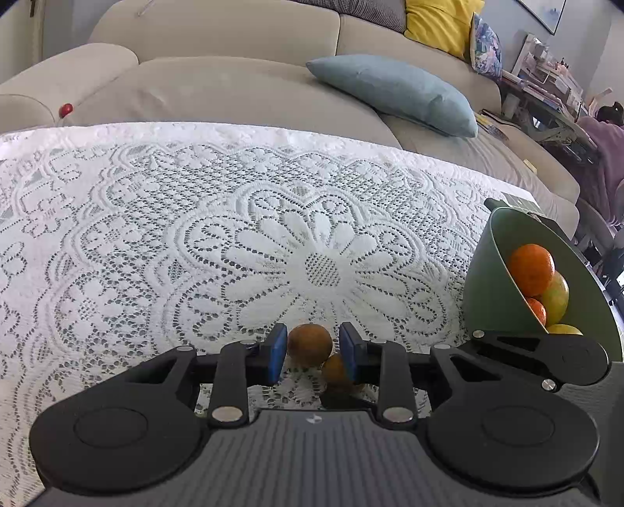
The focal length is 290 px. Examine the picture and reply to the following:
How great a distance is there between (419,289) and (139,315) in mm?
228

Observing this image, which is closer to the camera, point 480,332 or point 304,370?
point 480,332

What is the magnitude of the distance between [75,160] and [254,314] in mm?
314

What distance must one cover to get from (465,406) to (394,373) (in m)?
0.03

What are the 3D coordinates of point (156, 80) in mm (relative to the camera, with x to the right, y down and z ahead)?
(-353, -406, 493)

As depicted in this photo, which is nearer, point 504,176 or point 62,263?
point 62,263

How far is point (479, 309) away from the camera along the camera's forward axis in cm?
18.9

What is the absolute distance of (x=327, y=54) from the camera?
931 millimetres

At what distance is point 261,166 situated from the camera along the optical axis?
326 mm

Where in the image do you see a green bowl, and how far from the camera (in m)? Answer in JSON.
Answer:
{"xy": [489, 288], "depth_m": 0.177}

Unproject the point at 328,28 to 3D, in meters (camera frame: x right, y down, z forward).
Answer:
(0.062, -0.914, 0.880)

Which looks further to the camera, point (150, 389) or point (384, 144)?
point (384, 144)

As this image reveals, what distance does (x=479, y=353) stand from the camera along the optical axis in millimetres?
139

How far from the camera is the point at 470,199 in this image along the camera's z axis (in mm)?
429

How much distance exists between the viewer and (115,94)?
426mm

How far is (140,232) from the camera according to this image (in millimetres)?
215

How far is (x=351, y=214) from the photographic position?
0.30 m

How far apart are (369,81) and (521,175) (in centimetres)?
56.9
